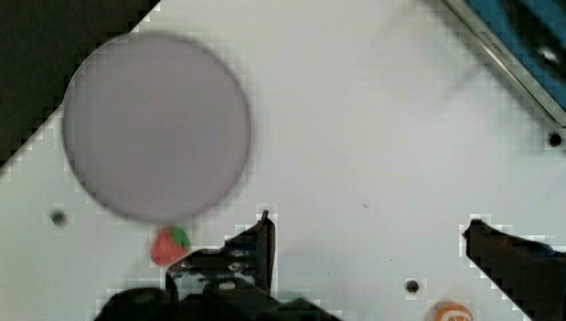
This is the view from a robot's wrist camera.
1. Depth of the point at (302, 226) from the viewer in centimeters?
55.2
2. depth from camera for the point at (525, 106)
Report lengths in centimeters.
54.7
3. Along the viewing direction, how far away is the point at (447, 149) in centimeters?
54.9
4. Checking: how far is the point at (289, 87) from the point at (278, 96) in centimeters?
1.9
5. Estimate, in the real 3D scene, the distance from the point at (525, 106) to the point at (447, 149). Report lengths in centimeters.
11.6
6. Is it more than 30 cm from the camera to the point at (289, 87)?
yes
7. Give me the depth of the point at (92, 282). Report lengths in centimeters.
55.0
